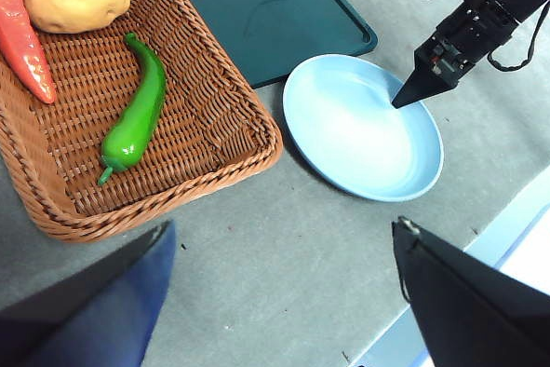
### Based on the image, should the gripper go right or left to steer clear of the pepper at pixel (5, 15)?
Right

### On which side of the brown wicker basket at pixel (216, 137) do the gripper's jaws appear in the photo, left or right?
Right

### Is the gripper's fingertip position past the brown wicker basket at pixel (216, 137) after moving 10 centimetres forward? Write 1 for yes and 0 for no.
0

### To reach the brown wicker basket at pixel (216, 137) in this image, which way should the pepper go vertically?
Down

